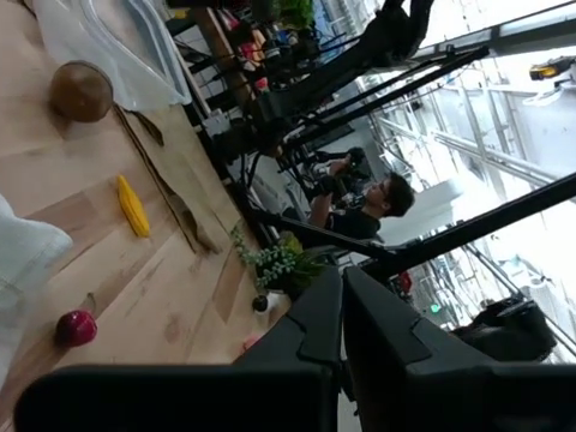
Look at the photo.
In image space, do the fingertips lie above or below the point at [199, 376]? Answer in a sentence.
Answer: The fingertips appear above the point at [199, 376] in the image.
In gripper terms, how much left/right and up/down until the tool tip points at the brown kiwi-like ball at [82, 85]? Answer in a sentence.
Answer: Shift it 218 mm left and 50 mm up.
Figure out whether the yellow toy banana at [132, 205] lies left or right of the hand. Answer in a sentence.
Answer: It's left for the yellow toy banana at [132, 205].
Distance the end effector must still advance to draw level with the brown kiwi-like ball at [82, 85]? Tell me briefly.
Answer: Around 270 mm forward.
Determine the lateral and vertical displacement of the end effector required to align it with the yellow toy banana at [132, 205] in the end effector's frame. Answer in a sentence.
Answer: You'd move 190 mm left and 64 mm down.
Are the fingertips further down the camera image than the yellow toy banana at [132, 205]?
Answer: Yes.
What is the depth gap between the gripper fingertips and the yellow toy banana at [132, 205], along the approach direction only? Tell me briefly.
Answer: 270 mm more.
